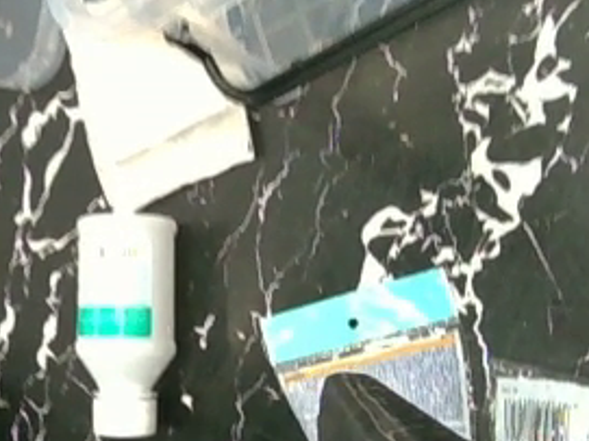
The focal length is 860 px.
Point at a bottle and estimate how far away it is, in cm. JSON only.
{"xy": [124, 326], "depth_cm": 37.6}
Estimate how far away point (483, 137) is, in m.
0.32
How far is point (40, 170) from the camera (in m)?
0.47
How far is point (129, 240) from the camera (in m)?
0.38
